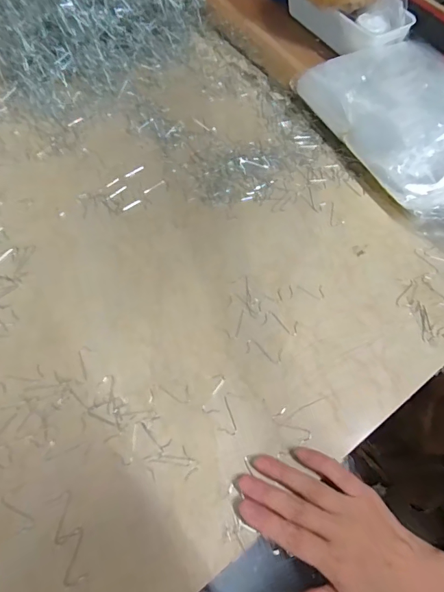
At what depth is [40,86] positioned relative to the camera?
1.740 ft

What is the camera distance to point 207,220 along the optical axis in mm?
457

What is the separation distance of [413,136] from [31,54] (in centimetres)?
47.2

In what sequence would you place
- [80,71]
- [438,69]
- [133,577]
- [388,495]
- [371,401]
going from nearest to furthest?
[133,577], [371,401], [438,69], [80,71], [388,495]

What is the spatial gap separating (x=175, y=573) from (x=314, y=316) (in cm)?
23.9

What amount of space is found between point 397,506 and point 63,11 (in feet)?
3.47

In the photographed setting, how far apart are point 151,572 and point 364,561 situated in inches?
6.21

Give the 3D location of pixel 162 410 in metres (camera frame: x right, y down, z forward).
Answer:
(-0.050, 0.098, 0.370)

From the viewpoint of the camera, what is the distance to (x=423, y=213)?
0.43 meters

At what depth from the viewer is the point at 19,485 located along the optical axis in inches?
13.87

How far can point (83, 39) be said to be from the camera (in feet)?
1.72

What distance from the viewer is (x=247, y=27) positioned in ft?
1.97

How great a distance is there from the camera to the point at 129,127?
0.52 metres

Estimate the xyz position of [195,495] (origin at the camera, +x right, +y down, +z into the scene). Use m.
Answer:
(-0.019, 0.158, 0.340)

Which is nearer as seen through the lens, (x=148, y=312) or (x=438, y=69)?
(x=148, y=312)

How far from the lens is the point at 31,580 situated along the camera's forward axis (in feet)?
1.06

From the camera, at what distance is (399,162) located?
17.03 inches

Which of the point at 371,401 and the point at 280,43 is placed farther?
the point at 280,43

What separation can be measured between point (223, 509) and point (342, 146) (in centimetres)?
41.9

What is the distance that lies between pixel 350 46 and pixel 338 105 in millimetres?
133

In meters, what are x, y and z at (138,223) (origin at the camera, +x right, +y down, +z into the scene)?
(-0.090, -0.082, 0.460)

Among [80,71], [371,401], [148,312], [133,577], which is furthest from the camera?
[80,71]

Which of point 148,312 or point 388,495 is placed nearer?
point 148,312
